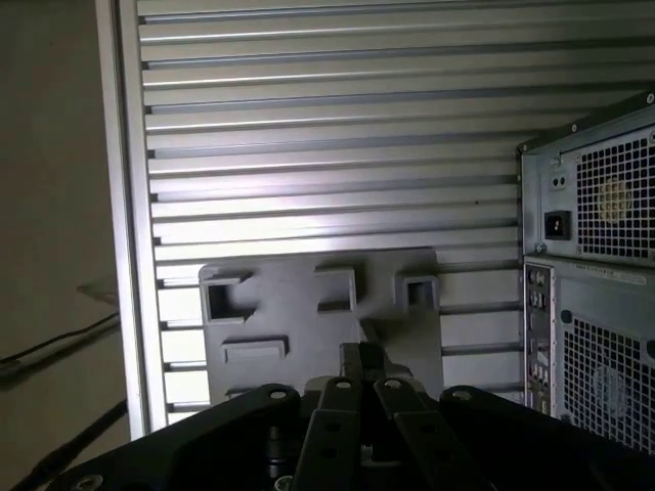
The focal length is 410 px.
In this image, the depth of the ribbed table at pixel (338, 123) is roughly 36.6 centimeters.
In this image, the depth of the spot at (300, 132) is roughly 36.7 centimeters.
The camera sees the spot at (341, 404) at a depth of 10.6 centimeters.
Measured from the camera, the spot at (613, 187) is 27.0 centimeters away.
